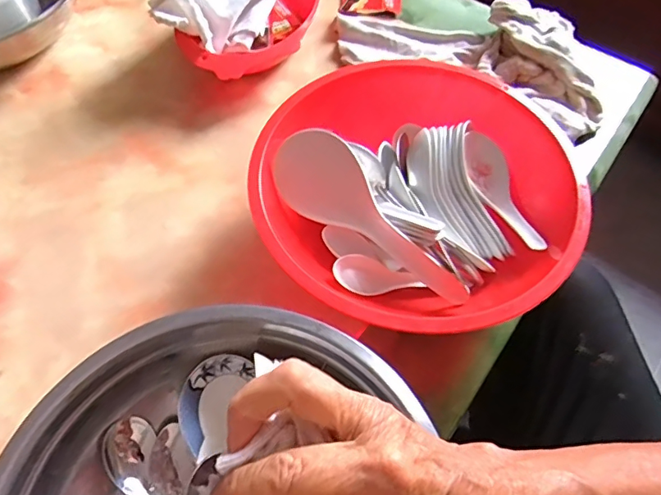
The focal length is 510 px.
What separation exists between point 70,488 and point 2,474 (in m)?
0.04

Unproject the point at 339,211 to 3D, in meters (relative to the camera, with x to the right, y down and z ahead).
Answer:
(0.007, -0.028, 0.402)

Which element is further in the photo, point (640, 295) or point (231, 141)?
point (640, 295)

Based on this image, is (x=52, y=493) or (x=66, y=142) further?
(x=66, y=142)

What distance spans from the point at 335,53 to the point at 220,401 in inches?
15.34

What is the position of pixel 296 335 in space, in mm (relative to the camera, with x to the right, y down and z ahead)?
(-22, 58, 339)

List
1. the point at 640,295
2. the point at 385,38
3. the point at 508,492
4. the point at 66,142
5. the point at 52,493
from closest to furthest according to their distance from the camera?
the point at 508,492
the point at 52,493
the point at 66,142
the point at 385,38
the point at 640,295

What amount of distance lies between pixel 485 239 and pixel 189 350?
0.802 ft

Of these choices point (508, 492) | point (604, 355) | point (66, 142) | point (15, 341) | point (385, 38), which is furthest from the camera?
point (385, 38)

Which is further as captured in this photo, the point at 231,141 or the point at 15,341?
the point at 231,141

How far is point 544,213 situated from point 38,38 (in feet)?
1.76

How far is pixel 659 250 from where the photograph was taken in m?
1.19

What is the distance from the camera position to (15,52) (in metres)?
0.55

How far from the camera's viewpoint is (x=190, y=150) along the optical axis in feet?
1.65

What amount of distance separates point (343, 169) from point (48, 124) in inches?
12.48

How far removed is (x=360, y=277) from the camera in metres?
0.41

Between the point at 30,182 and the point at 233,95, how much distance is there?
0.690ft

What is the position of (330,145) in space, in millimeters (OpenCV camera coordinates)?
(0, -79, 399)

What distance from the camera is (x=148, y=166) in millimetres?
490

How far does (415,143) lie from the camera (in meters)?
0.45

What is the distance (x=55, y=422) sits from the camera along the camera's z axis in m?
0.31

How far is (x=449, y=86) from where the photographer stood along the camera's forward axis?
17.64 inches

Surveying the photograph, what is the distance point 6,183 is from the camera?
0.48 m
